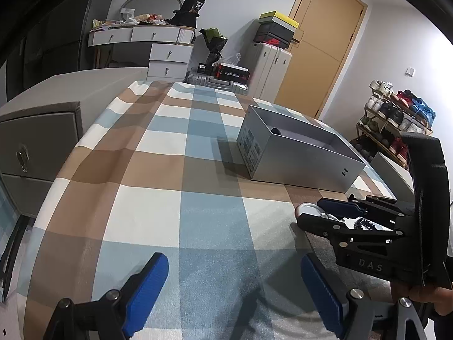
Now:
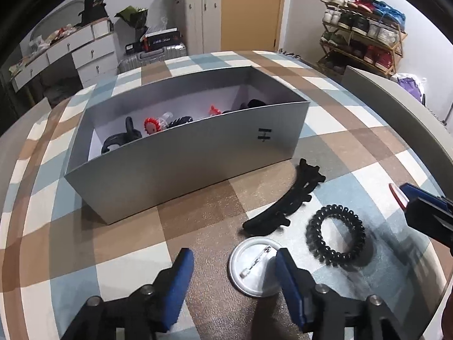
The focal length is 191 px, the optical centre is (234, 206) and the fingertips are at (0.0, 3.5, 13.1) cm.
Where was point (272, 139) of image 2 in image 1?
[345, 176]
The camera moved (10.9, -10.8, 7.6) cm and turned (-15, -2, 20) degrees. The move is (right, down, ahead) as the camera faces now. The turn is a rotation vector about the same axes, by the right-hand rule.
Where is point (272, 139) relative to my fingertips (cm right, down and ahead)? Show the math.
Match in image 1: (345, 176)
Lens distortion: too large to triangulate
Depth ~ 14.1 cm
Right of the camera ~ 2.9 cm
Down from the camera ~ -5.2 cm
From the fingertips = (right, down, depth) - fingertips = (2.9, -5.2, 14.1) - (0.0, 3.5, 13.1) = (2.9, -8.7, 1.0) cm
If I closed now, would that point be between the fingertips? no
